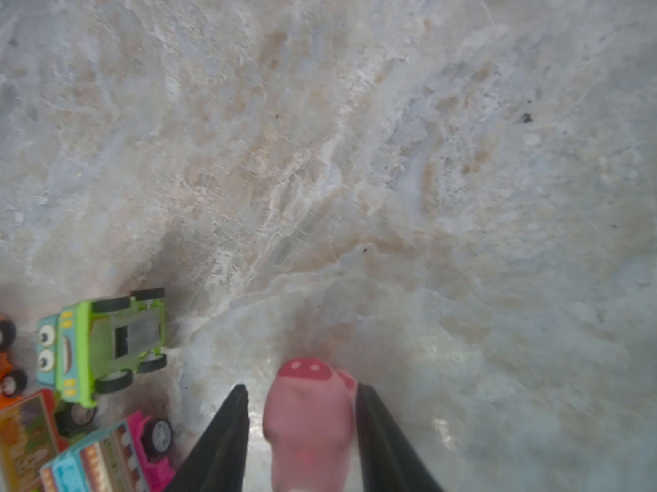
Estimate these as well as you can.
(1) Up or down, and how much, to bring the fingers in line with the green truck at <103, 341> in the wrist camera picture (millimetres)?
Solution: 19 mm up
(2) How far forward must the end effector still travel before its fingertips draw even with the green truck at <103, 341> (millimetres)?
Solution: 7 mm
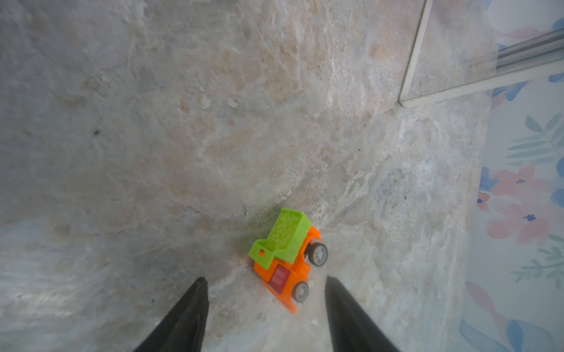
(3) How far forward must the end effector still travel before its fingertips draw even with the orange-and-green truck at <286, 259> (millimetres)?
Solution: 18 mm
